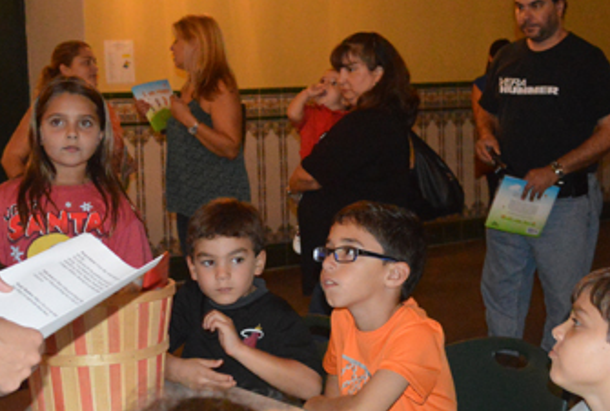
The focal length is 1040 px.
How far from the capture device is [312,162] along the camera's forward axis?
3.74 metres

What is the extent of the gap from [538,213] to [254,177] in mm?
3935

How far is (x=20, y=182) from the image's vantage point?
9.61 ft

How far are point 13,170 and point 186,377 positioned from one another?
2.42 m

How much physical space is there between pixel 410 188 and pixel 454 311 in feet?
8.26

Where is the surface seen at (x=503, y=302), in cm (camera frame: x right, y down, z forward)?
(80, 39, 419)

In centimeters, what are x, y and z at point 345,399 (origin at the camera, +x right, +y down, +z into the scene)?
(8, 40, 214)

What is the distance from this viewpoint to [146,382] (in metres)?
2.03

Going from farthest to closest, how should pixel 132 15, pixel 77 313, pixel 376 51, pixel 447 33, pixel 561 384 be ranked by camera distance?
pixel 447 33
pixel 132 15
pixel 376 51
pixel 561 384
pixel 77 313

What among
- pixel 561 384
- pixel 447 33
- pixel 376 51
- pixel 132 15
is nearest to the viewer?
pixel 561 384

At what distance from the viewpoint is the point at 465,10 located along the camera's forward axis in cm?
875

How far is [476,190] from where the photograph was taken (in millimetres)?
9071

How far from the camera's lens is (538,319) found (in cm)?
614

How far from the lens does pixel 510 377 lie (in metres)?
2.42

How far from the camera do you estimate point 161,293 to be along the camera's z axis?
195 centimetres

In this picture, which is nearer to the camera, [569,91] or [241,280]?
[241,280]

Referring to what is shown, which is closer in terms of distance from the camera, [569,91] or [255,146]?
[569,91]

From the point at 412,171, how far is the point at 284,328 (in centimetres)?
148

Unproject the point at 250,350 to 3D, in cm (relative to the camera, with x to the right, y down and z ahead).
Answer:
(-12, 33, 234)

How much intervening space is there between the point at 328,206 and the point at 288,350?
1.21 metres

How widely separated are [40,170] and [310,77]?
5.11 metres

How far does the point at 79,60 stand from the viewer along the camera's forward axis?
17.4ft

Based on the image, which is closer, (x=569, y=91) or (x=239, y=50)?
(x=569, y=91)
